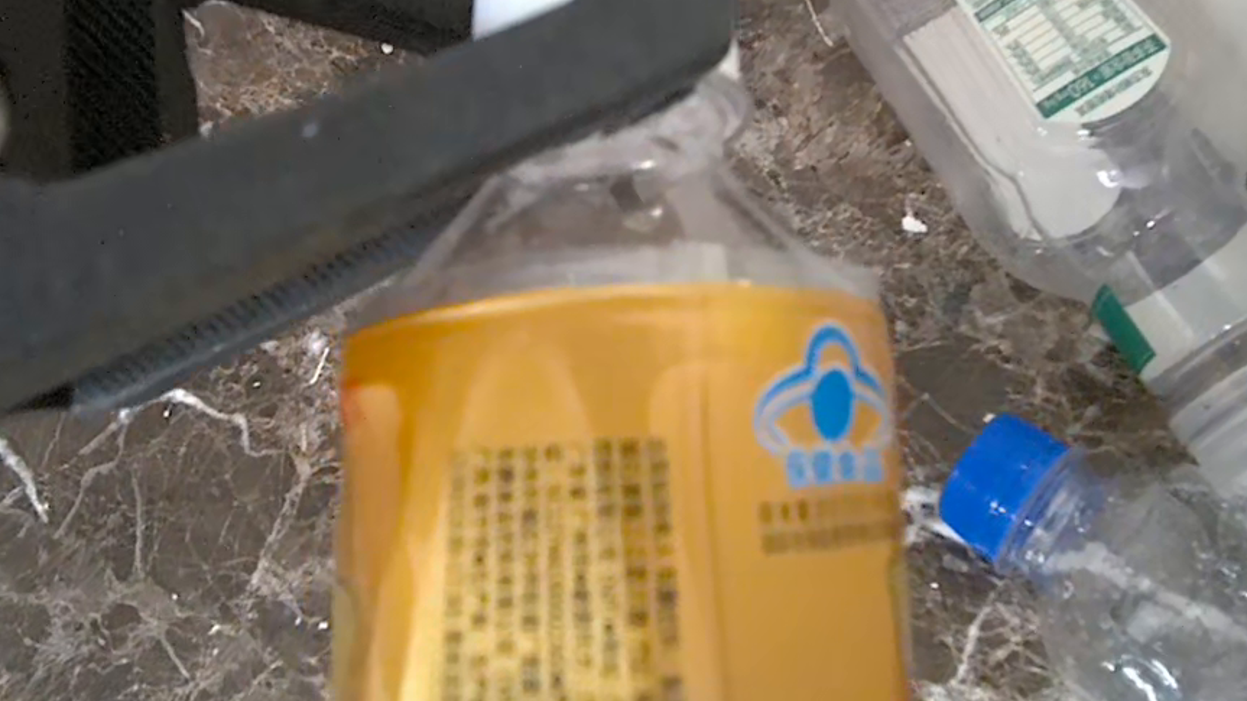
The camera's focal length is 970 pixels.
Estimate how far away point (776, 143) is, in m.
0.30
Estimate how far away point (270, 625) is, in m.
0.30
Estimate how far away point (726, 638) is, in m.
0.07
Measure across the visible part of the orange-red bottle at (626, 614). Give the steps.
Real size ≈ 4.6 cm
Edge pixels: (333, 614), (905, 614)
Apparent size = 905 - 333 = 572 px
